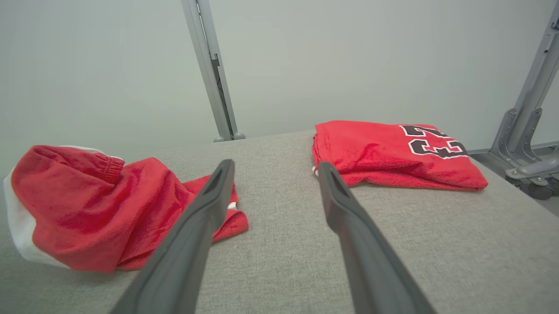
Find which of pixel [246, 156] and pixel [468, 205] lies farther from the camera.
pixel [246, 156]
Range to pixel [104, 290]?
~18.5 cm
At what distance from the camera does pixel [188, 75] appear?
~60.9 cm
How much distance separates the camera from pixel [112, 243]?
~17.6 cm
